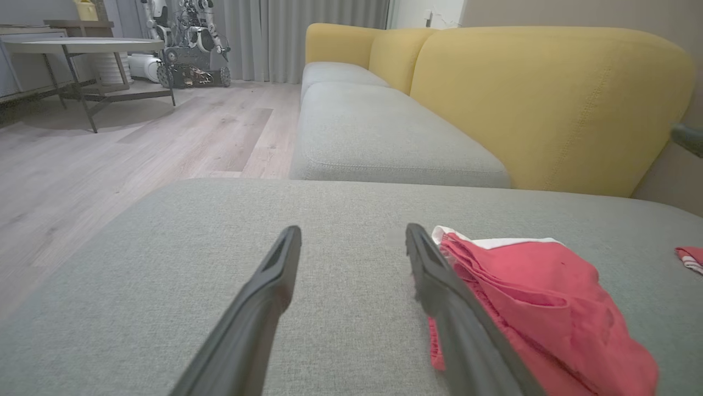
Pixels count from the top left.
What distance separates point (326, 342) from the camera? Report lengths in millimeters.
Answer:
Approx. 209 millimeters.
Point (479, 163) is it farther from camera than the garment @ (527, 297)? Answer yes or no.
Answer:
Yes.
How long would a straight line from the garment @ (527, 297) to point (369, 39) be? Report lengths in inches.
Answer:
Approx. 111.4 inches.
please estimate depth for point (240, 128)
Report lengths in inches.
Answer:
Approx. 69.9 inches.
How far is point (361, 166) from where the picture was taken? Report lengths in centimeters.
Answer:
Approx. 61.5 centimeters.
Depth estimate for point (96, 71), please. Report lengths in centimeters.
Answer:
Approx. 238.1 centimeters.
